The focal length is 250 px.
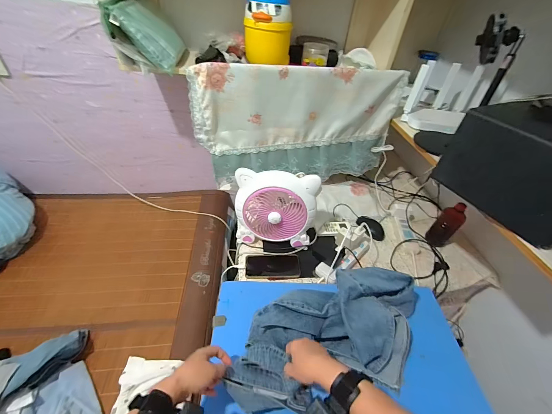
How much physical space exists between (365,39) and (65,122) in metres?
1.289

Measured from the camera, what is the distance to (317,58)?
2.795 ft

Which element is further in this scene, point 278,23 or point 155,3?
point 155,3

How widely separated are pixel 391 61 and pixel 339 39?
0.273 m

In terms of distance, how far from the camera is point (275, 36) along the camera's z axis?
76.7 cm

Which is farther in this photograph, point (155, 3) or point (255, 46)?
point (155, 3)

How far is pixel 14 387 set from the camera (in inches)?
26.18

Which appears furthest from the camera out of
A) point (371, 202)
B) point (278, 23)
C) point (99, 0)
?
point (371, 202)

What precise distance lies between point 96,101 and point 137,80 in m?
0.196

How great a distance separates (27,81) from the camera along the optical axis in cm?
97.6

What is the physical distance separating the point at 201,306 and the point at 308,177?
0.666 meters

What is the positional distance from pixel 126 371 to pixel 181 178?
887 millimetres

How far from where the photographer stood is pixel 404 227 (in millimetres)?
891

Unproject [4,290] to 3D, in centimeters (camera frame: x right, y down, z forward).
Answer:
(-102.6, 31.7, 95.2)

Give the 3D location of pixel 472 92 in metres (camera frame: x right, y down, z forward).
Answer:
(0.647, -0.377, 0.830)

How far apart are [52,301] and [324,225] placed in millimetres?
1059

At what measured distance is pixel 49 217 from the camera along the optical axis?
1239 millimetres

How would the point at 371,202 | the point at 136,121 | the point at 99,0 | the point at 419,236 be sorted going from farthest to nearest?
the point at 136,121
the point at 371,202
the point at 419,236
the point at 99,0

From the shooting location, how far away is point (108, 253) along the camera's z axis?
113.5 centimetres

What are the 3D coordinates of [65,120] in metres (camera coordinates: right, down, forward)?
(-0.903, -0.371, 1.079)

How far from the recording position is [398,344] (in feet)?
1.845

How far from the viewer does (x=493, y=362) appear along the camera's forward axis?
0.796 meters

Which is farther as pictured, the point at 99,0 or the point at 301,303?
the point at 99,0
